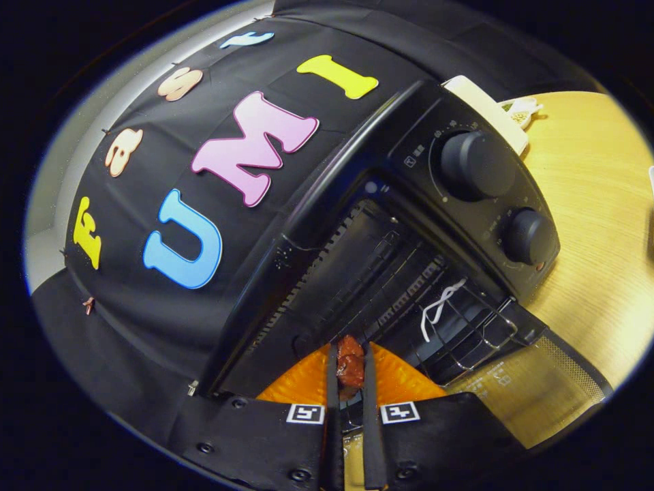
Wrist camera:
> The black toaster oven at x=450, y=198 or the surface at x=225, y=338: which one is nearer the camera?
black toaster oven at x=450, y=198
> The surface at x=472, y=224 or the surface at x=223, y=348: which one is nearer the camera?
surface at x=472, y=224
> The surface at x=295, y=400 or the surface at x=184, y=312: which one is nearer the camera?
surface at x=295, y=400
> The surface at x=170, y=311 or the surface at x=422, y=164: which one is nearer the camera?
surface at x=422, y=164
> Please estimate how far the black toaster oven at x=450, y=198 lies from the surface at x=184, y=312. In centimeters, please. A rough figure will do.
93
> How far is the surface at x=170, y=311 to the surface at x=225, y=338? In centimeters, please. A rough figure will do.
85
